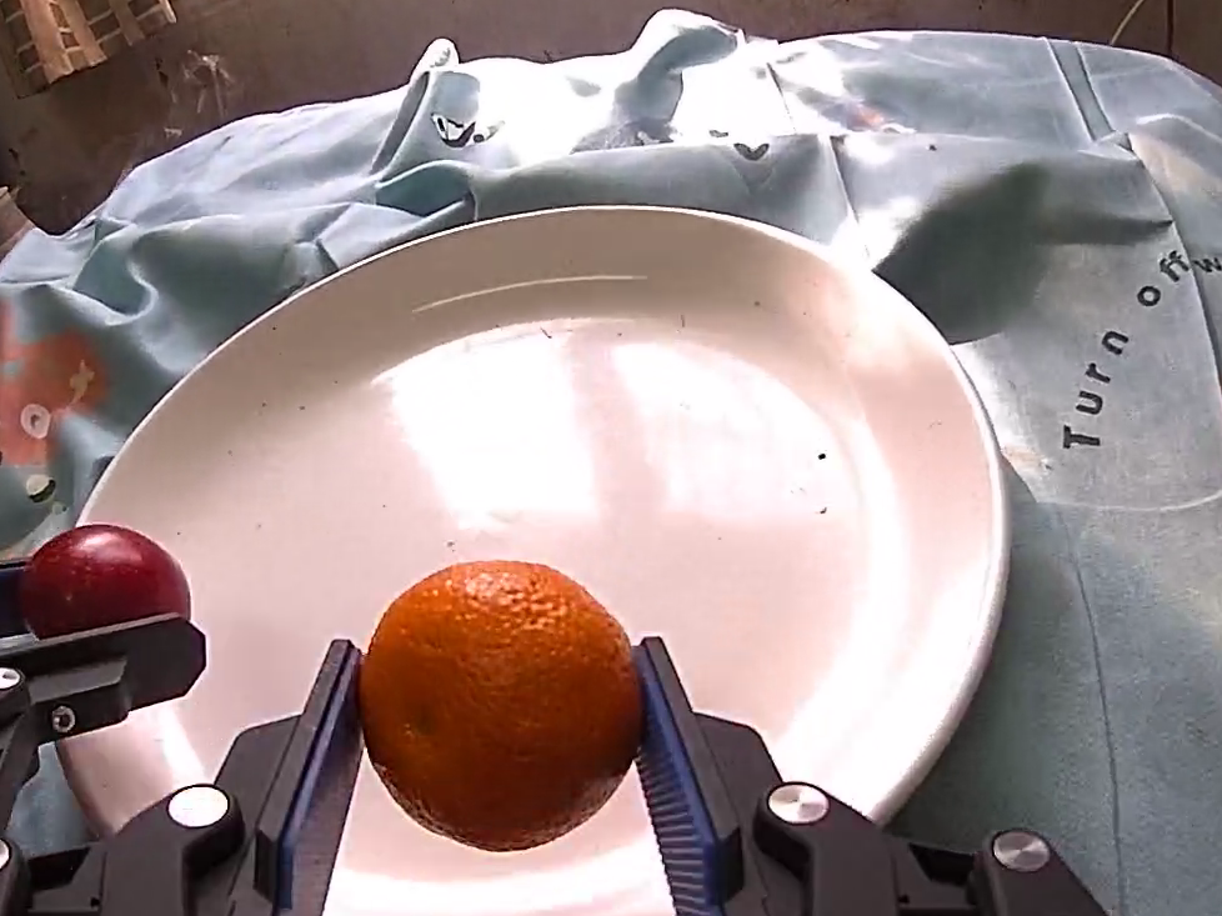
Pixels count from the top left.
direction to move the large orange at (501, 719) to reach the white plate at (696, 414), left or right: right
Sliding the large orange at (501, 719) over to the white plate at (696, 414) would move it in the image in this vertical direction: up.
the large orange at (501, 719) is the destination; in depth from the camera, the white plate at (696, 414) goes closer
